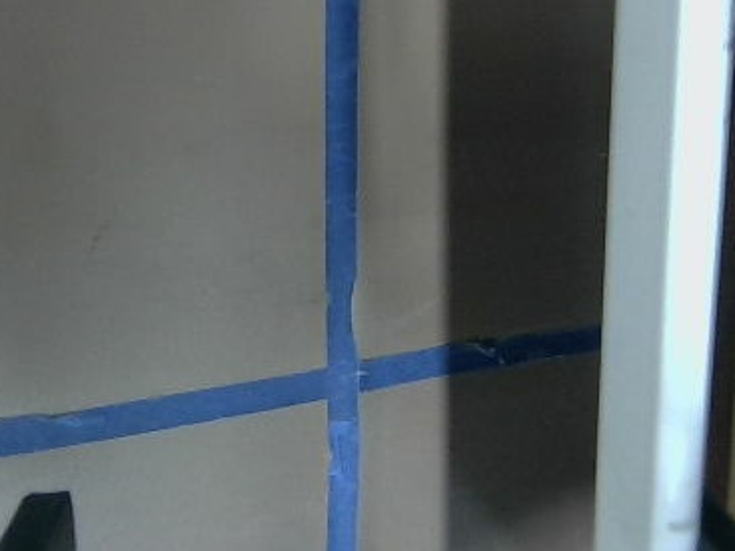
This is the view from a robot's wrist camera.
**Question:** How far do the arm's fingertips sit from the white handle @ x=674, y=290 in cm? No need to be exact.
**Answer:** 7 centimetres.

